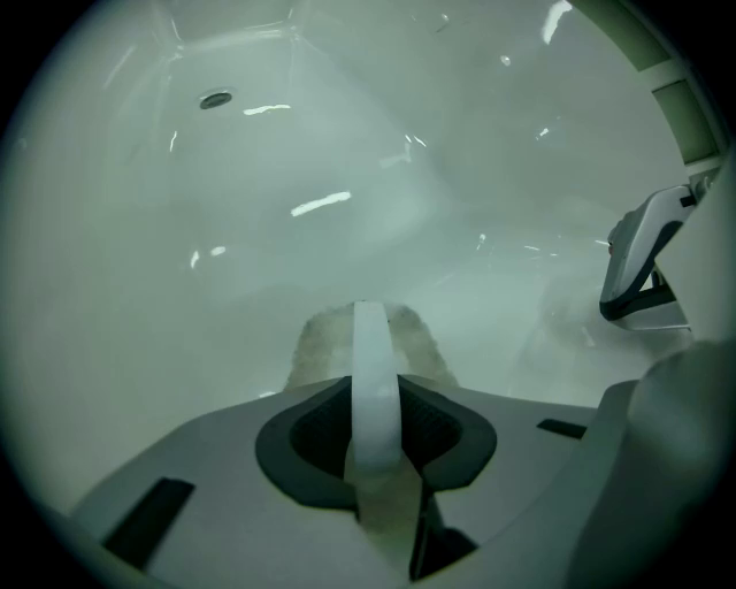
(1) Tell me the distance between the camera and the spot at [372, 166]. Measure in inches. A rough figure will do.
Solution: Approximately 10 inches
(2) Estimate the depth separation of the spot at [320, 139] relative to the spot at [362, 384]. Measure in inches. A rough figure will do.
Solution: Approximately 5 inches
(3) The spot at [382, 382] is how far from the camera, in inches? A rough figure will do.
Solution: Approximately 3 inches
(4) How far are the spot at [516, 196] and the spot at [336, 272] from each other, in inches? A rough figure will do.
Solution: Approximately 14 inches
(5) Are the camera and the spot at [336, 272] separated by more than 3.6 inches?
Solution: Yes
